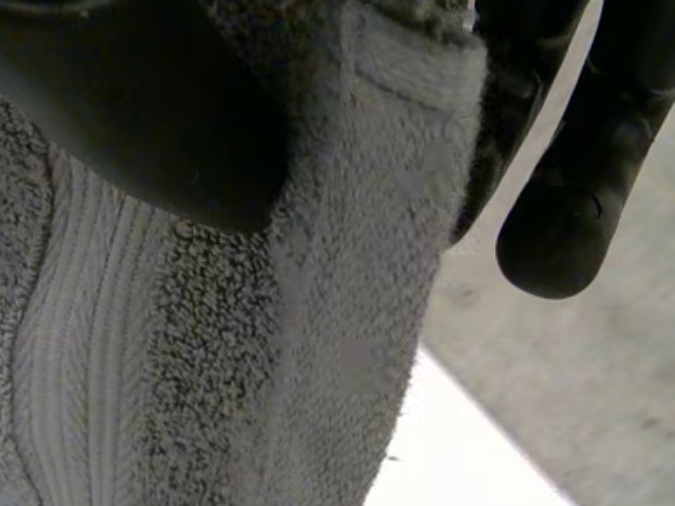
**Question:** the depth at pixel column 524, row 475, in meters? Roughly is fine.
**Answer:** around 0.62 m

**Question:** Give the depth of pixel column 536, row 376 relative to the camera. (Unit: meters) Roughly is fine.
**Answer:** around 0.64 m

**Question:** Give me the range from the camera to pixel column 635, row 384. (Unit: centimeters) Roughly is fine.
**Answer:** around 60 cm

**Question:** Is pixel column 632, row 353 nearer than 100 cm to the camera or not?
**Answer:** yes

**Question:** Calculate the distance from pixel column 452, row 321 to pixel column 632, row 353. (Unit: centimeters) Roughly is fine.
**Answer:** around 17 cm

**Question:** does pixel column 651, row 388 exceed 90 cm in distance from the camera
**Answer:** no

